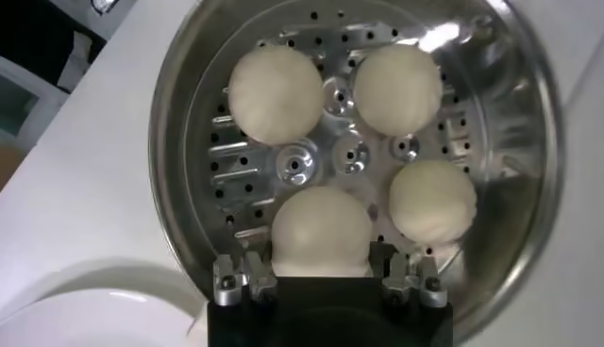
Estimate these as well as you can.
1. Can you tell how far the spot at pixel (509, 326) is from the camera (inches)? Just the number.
15.4
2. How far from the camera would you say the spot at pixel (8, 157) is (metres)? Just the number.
0.829
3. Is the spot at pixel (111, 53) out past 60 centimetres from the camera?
Nope.
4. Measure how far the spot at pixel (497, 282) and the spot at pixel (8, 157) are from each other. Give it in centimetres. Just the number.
112.9
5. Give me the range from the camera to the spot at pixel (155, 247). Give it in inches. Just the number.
15.1
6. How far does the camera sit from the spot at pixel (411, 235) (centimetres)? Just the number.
26.0
